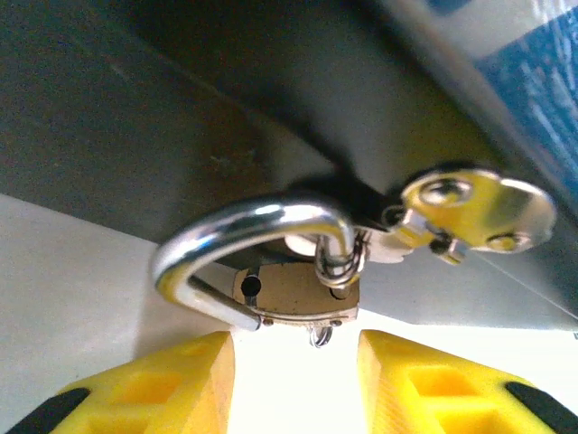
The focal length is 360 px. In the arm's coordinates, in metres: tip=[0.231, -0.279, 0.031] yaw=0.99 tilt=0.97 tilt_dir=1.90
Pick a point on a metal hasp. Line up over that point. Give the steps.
Metal hasp: at (479, 212)
Spot straight below the gripper: (249, 344)
Error right in the image ≈ -0.009 m (measured parallel to the ground, though from here the point appears right of the landing spot)
Error up in the image ≈ 0.024 m
Image right, in the arm's axes = (cos(yaw), sin(yaw)) = (cos(0.99), sin(0.99)) = (0.549, 0.836)
Image up, in the arm's axes = (-sin(yaw), cos(yaw)) = (-0.836, 0.549)
Move = error right × image right + error up × image up = -0.009 × (0.549, 0.836) + 0.024 × (-0.836, 0.549) = (-0.025, 0.006) m
New position = tip + move = (0.231, -0.279) + (-0.025, 0.006) = (0.206, -0.273) m
Distance to move = √((-0.025)² + 0.006²) = 0.026 m
Lined up before moving (within 0.02 m)? 0.026 ≥ 0.02, so no
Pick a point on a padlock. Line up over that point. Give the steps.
Padlock: at (298, 294)
Spot straight below the gripper: (249, 344)
Error right in the image ≈ -0.001 m
Error up in the image ≈ 0.014 m
Image right, in the arm's axes = (cos(yaw), sin(yaw)) = (cos(0.99), sin(0.99)) = (0.549, 0.836)
Image up, in the arm's axes = (-sin(yaw), cos(yaw)) = (-0.836, 0.549)
Move = error right × image right + error up × image up = -0.001 × (0.549, 0.836) + 0.014 × (-0.836, 0.549) = (-0.012, 0.007) m
New position = tip + move = (0.231, -0.279) + (-0.012, 0.007) = (0.219, -0.272) m
Distance to move = √((-0.012)² + 0.007²) = 0.014 m
Lined up before moving (within 0.02 m)? 0.014 < 0.02, so yes
